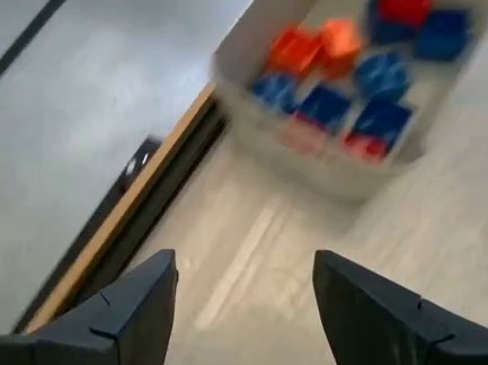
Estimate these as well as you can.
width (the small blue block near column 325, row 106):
3.1 centimetres
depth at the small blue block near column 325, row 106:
26.7 centimetres
